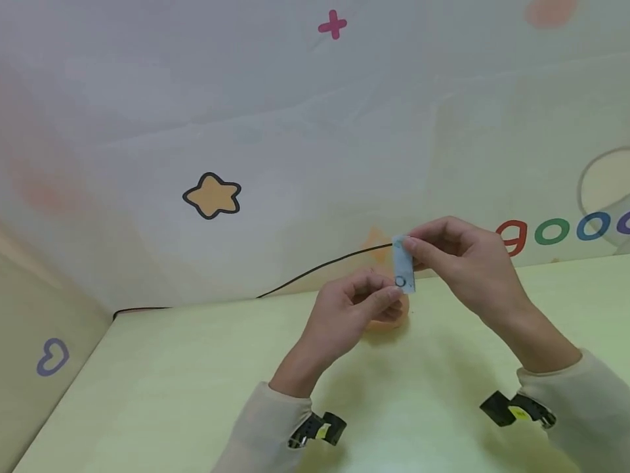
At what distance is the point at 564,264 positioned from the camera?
23.41 inches

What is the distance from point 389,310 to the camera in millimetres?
382

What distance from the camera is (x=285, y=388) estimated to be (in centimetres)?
32.1

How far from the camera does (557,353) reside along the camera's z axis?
0.27 metres

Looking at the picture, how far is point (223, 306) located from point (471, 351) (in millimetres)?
438

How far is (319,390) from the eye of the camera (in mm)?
463

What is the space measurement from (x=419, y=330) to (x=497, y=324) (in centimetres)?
24.3

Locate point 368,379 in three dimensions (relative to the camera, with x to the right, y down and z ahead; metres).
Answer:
(0.074, 0.219, 0.460)

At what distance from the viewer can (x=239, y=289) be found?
0.65m

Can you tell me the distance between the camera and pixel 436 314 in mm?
545

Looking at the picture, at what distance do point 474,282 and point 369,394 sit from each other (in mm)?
245

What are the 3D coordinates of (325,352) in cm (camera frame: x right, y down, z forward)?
(1.1, 12.6, 32.7)

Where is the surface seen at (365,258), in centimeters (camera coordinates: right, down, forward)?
(8.9, 4.3, 59.6)

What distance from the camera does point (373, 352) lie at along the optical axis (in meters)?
0.50

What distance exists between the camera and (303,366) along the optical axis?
0.32 m

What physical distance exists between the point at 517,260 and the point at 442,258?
1.205ft

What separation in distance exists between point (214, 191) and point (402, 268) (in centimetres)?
31.5
